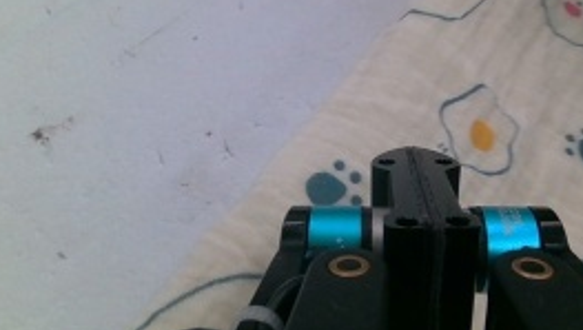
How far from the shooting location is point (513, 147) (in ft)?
0.520

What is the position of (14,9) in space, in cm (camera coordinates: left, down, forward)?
(10.1, -5.8, 19.5)

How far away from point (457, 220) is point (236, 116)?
10.4cm

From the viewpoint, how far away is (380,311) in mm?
61

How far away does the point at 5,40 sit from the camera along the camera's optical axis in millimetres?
187

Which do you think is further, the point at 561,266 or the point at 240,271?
the point at 240,271

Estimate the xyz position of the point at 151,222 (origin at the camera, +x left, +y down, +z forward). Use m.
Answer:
(0.040, 0.017, 0.148)

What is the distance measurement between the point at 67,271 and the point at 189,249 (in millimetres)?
32

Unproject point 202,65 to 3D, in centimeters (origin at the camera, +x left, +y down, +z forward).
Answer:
(3.1, -3.6, 18.0)

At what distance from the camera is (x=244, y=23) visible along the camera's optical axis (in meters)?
0.191

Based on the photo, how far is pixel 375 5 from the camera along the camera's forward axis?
196mm

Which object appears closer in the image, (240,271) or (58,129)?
(240,271)

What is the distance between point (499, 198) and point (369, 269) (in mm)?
96

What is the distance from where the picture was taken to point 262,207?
14.9cm

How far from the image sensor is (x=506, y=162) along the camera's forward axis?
0.155 meters

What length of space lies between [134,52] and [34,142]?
0.046 meters

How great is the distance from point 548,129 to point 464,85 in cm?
3.5

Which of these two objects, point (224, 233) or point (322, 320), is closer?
point (322, 320)

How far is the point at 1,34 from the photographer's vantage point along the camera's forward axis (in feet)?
0.618

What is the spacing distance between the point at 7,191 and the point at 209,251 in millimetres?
63

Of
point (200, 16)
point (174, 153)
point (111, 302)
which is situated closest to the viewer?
point (111, 302)

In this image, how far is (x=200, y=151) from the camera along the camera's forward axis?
0.525ft

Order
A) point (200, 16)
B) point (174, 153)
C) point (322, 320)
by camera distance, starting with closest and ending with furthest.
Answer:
point (322, 320) → point (174, 153) → point (200, 16)
